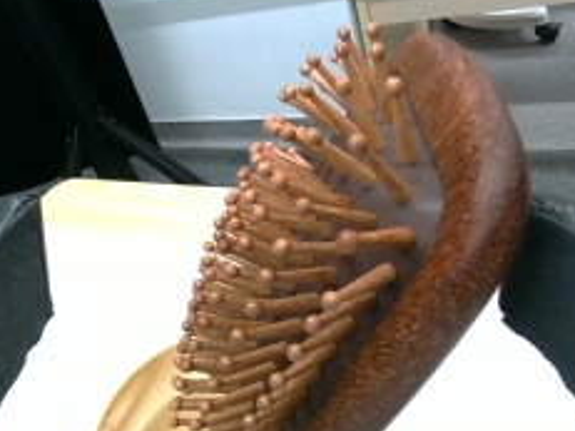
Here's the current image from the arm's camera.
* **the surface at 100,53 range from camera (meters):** 1.34
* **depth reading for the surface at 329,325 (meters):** 0.08
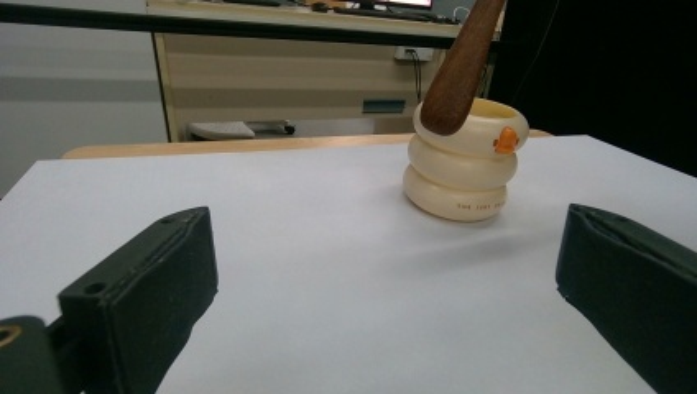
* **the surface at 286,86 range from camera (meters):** 1.44
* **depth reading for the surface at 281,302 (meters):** 0.23
